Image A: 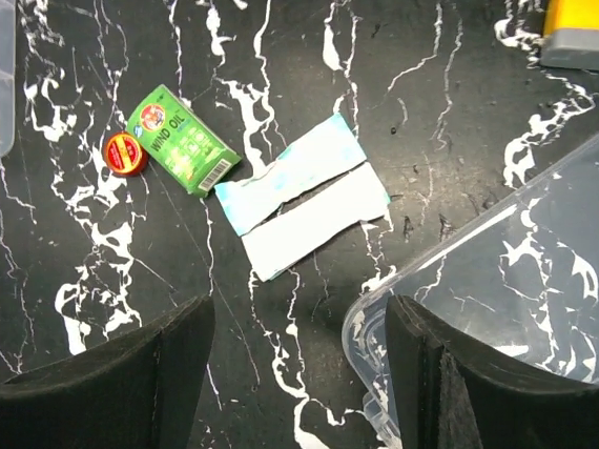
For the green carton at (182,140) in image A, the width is 34 mm.
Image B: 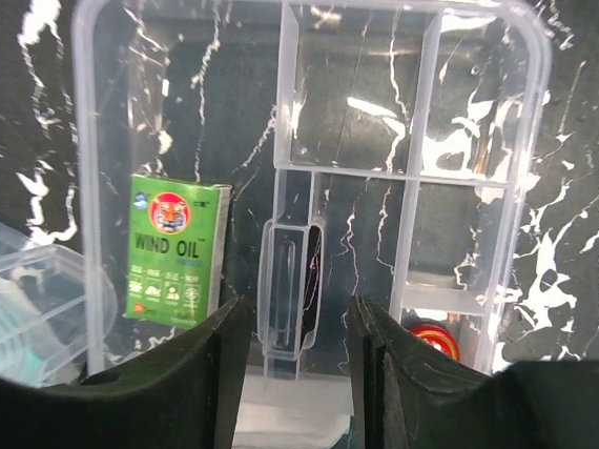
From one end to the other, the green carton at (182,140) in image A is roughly 62 mm.
